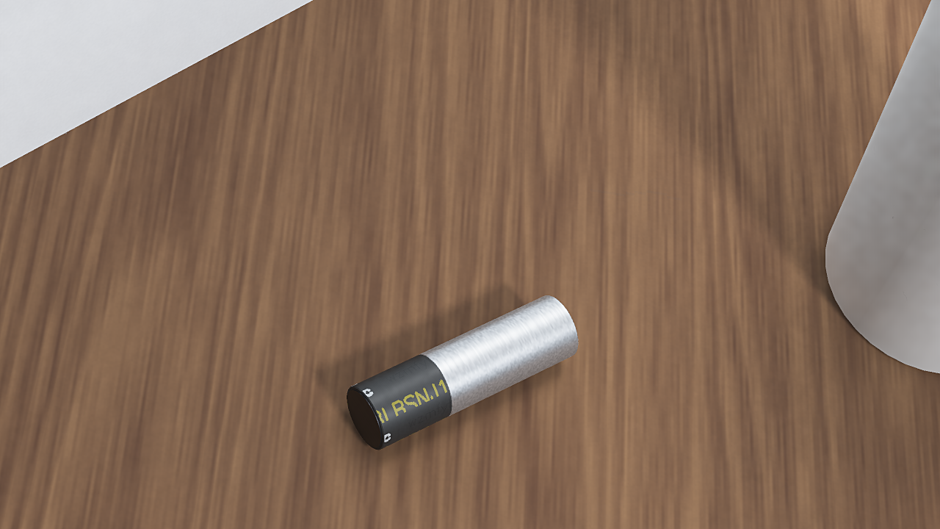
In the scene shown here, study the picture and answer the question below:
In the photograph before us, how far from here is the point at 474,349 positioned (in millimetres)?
435

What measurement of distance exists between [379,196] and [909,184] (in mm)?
117

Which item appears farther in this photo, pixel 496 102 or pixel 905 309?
pixel 496 102

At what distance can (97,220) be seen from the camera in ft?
1.476

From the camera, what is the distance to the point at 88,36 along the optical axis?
43.6 centimetres

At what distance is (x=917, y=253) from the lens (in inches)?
17.28

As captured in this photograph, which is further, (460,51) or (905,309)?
(460,51)

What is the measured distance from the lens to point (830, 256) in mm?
477

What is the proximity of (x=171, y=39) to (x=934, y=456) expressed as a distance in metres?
0.192

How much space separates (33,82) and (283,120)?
0.062 m

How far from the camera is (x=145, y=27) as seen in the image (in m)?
0.450

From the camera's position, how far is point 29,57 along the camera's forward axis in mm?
427

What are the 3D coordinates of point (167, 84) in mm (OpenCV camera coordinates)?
(-68, -41, 472)

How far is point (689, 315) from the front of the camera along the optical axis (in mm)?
468

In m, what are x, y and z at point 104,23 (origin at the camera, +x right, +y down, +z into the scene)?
(-0.076, -0.050, 0.437)

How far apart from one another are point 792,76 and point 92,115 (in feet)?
0.558

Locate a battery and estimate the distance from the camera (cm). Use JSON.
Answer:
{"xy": [462, 372], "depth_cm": 43.2}

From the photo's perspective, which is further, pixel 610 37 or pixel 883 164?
pixel 610 37
